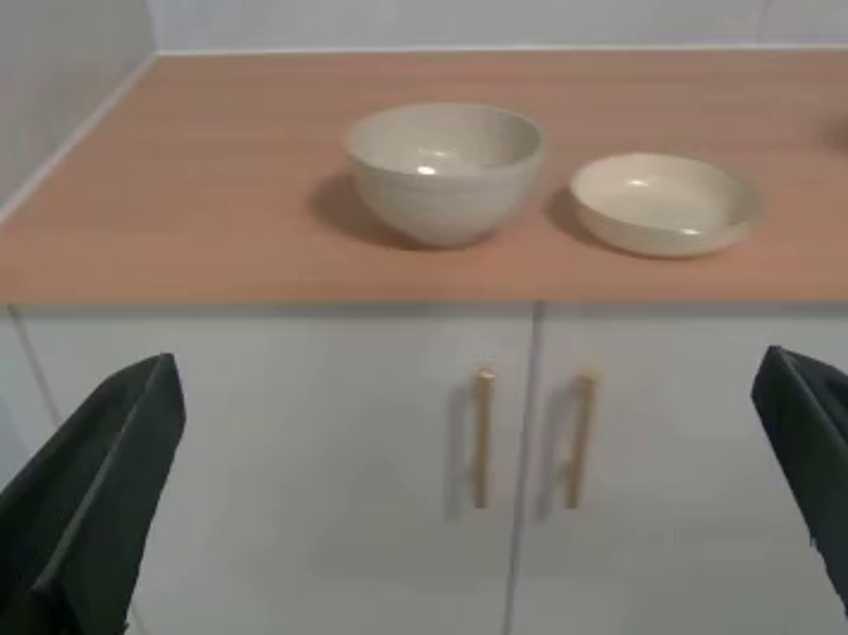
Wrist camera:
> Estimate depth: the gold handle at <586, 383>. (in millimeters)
566
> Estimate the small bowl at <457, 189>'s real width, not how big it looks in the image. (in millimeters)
118
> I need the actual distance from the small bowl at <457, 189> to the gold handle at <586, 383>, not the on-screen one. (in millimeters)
176
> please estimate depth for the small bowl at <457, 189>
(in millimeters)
481
